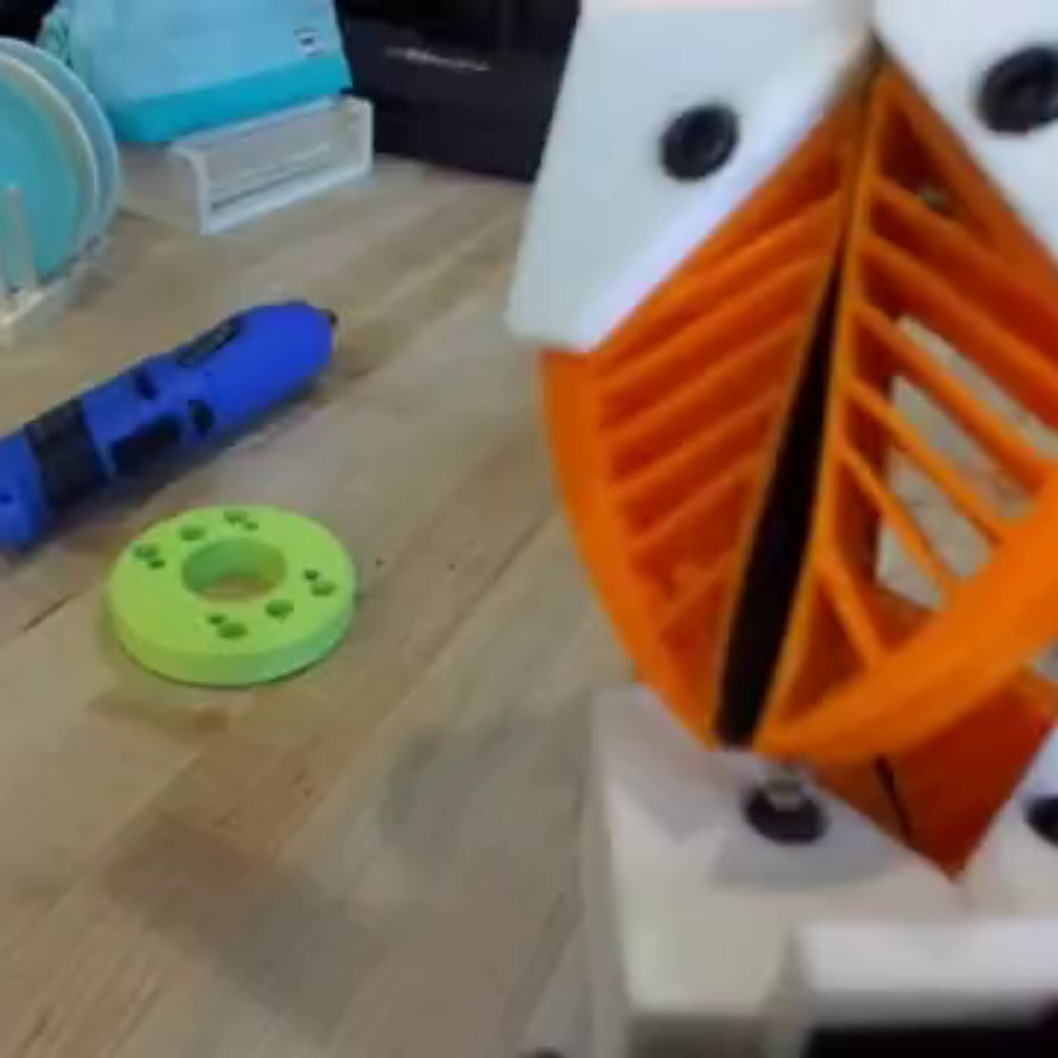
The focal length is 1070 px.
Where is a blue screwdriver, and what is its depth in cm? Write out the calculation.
Location: (142, 427)
Endpoints: (121, 373), (172, 466)
Size in pixels = sqrt((172 - 121)^2 + (466 - 373)^2) = 106 px
Real size ≈ 4.5 cm
Distance from the camera = focal length * real size / size in pixels = 1070 * 4.5 / 106 = 45.4 cm
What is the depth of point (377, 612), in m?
0.422
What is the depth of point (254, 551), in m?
0.418
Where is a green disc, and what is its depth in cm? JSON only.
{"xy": [236, 592], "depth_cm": 41.3}
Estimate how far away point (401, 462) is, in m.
0.508
